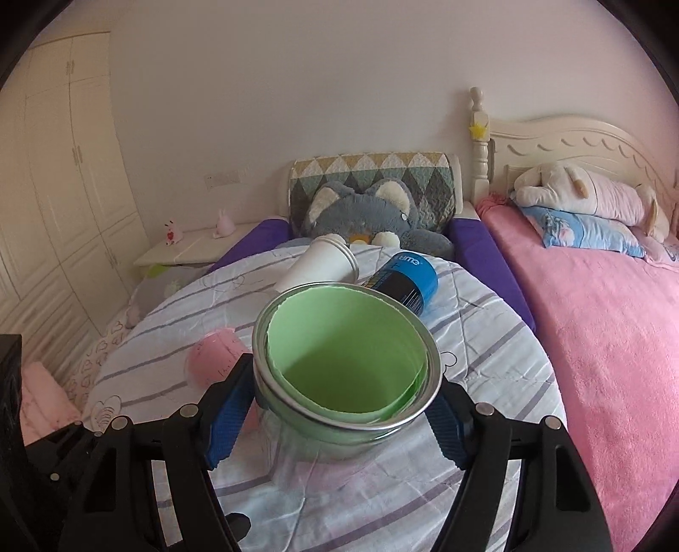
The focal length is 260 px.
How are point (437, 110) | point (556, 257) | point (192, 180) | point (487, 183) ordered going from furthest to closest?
point (192, 180), point (487, 183), point (437, 110), point (556, 257)

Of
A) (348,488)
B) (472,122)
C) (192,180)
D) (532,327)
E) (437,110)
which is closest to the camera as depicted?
(348,488)

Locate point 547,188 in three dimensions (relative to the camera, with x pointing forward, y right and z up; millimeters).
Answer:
(675, 792, 382)

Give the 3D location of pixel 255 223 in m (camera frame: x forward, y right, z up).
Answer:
(1.368, -0.435, 0.369)

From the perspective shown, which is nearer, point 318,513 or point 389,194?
point 318,513

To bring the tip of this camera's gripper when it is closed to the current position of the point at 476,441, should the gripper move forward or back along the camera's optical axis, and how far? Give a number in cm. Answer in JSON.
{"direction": "back", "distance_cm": 7.0}

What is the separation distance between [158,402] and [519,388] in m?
0.35

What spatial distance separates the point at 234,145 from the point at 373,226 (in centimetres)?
90.5

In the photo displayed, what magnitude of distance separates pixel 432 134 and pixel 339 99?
16.95 inches

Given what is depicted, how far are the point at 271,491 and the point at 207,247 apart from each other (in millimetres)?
1311

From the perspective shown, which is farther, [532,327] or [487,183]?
[487,183]

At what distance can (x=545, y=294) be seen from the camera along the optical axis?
1.547 feet

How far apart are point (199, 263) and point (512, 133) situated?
153.6 centimetres

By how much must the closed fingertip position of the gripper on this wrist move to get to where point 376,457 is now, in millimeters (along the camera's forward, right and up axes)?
(29, 29, -83)

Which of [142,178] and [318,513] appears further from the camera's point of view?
[142,178]

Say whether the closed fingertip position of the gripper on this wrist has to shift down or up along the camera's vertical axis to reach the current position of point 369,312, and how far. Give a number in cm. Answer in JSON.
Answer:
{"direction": "up", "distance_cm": 2.7}

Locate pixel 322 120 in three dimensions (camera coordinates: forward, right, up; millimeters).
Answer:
(993, -53, 761)

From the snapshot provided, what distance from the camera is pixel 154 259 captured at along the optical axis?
127.0 centimetres

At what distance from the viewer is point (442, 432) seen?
0.08 meters

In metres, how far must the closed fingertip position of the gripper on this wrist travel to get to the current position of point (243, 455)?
0.13

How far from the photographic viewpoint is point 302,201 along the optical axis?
1.02 metres

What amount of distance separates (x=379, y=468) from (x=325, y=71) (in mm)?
1287

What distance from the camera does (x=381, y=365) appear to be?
0.363 feet

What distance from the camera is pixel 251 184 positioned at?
1.26 meters

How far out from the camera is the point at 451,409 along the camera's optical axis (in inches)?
2.88

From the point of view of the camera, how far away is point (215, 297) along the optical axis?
366 millimetres

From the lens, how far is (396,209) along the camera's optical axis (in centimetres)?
84.1
